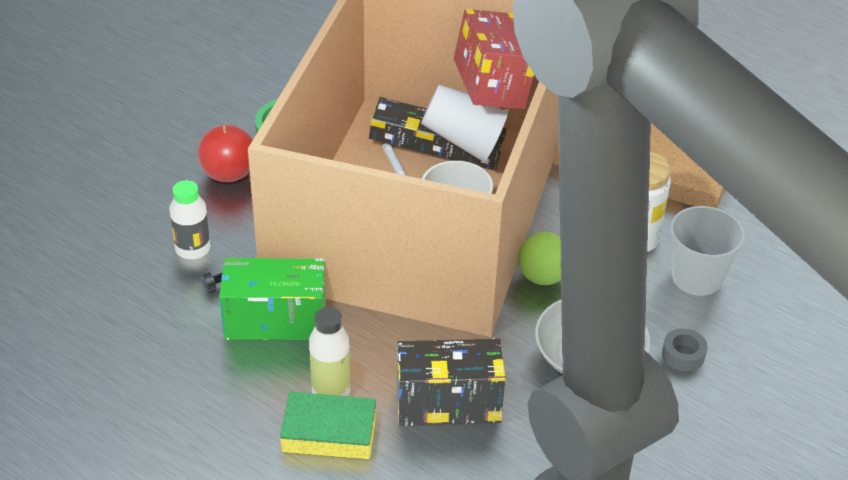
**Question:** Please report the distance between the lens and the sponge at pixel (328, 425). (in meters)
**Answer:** About 1.55 m.

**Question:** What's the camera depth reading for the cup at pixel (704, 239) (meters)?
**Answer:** I'd estimate 1.77 m.

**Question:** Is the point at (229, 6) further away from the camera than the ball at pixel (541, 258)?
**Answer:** yes

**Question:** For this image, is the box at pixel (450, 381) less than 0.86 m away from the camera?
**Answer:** no

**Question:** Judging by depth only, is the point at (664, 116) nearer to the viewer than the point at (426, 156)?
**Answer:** yes

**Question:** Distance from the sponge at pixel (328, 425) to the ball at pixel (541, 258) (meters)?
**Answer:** Around 0.35 m.

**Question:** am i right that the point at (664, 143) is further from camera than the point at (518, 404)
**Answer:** yes

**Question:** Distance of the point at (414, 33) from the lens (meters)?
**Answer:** About 1.91 m.

